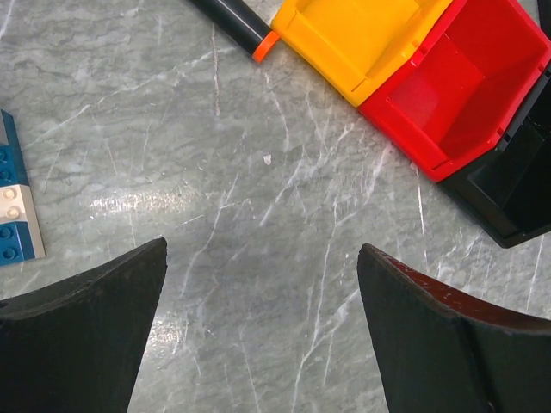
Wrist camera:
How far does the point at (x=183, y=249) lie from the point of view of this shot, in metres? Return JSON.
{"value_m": 0.327}

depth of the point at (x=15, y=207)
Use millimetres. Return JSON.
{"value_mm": 273}

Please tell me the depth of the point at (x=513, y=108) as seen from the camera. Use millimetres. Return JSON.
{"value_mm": 333}

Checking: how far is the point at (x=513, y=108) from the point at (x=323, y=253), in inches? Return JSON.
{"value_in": 9.4}

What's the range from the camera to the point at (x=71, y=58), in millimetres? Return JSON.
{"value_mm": 306}

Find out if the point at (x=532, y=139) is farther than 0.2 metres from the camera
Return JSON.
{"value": true}

